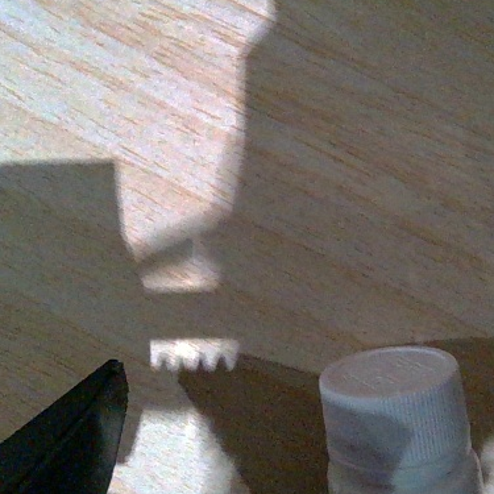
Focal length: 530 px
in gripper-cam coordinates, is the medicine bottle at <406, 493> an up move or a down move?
Down.
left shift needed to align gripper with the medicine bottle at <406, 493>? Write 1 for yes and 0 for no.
0
